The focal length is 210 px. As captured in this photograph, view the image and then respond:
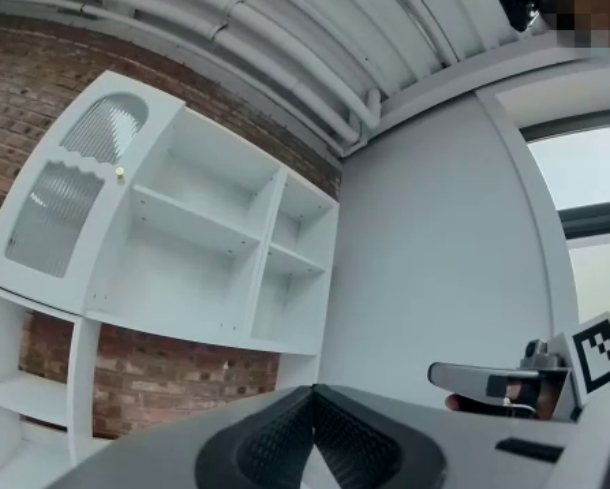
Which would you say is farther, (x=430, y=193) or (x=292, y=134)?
(x=292, y=134)

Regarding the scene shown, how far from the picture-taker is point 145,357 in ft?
1.770

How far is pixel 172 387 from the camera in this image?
56.0 centimetres

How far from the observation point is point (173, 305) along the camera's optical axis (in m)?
0.601

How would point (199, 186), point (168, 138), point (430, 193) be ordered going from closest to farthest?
point (168, 138) → point (199, 186) → point (430, 193)

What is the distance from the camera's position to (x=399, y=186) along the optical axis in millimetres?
1113

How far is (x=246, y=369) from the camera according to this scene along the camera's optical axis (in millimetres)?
759

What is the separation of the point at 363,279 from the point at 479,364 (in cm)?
65.2

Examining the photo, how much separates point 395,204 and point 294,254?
2.340ft

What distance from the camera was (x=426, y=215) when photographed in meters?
0.919

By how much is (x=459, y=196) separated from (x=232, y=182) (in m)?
1.006

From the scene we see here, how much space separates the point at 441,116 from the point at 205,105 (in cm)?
133.5

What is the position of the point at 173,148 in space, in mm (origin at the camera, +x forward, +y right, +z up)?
(677, -479, 371)

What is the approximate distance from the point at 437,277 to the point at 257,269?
71.7 centimetres

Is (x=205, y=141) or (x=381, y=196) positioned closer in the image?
(x=205, y=141)

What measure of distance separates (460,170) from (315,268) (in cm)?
86.1

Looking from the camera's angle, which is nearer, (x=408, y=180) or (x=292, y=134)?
(x=408, y=180)

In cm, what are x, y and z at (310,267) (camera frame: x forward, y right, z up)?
(75.9, 2.0, -8.3)

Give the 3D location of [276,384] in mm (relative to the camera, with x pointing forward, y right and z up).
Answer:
(742, -125, -589)

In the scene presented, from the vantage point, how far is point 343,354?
0.929m

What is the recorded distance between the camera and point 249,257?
64.7 centimetres

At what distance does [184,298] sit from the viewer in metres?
0.630

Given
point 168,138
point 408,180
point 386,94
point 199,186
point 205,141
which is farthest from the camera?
point 386,94
